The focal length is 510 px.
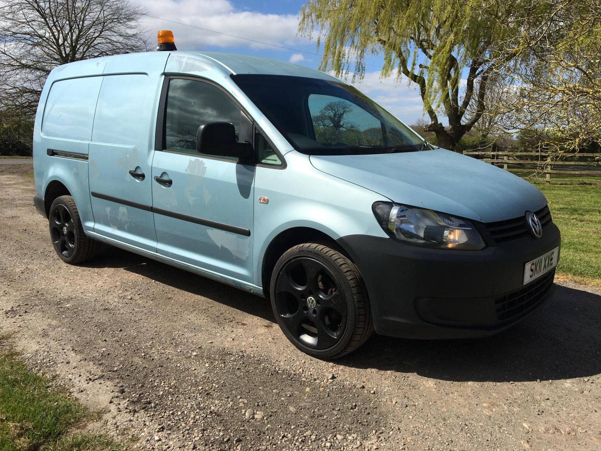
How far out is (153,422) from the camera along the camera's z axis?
2.53m

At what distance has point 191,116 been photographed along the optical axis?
3.94 m

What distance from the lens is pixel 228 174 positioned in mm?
3562

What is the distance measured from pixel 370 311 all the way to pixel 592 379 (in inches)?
54.4

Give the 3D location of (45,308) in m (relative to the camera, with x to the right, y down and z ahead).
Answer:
(-2.03, 0.66, 4.07)

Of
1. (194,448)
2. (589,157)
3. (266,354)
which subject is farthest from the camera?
(589,157)

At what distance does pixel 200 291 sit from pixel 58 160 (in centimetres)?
211

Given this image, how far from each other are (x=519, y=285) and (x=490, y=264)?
0.33m

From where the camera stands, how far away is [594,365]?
10.5 feet

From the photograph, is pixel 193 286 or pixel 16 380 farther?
pixel 193 286

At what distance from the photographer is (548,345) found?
3473 mm

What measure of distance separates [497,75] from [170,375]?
28.7 ft

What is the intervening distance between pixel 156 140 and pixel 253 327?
5.52 ft

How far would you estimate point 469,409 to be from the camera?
107 inches

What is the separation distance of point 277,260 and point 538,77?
285 inches

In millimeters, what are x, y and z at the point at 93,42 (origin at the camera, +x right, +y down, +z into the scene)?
(-8632, -7658, 21317)

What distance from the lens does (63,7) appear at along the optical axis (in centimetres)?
2044

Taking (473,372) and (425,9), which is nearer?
(473,372)

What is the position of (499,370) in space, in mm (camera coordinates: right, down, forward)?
(1219, 888, 3124)

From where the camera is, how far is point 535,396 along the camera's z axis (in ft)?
9.31

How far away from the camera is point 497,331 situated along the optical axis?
2950 mm

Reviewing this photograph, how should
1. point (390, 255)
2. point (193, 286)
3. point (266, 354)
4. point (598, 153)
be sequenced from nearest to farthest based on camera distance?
1. point (390, 255)
2. point (266, 354)
3. point (193, 286)
4. point (598, 153)
